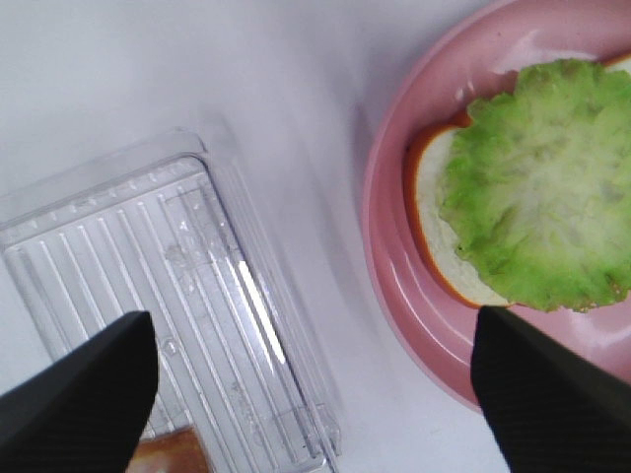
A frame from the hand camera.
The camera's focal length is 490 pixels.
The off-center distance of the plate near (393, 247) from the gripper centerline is 0.042m right.
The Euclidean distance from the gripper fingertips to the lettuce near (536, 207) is 0.154m.
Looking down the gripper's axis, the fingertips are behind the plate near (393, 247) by 0.120m.
